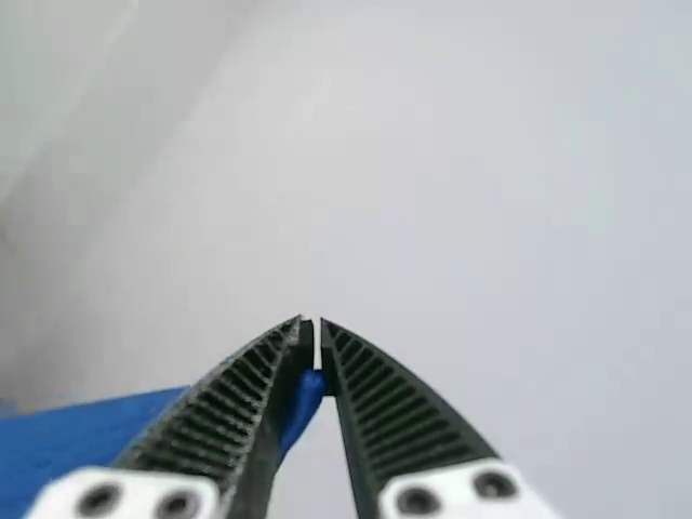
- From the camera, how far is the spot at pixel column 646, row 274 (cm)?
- 39.5 cm
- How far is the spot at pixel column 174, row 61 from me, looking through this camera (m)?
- 0.680 m
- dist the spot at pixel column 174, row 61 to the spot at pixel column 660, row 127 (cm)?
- 58.5 cm
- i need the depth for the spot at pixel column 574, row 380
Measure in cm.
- 41.9 cm
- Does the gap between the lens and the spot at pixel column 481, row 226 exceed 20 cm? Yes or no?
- yes
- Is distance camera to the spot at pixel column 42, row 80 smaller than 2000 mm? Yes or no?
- yes
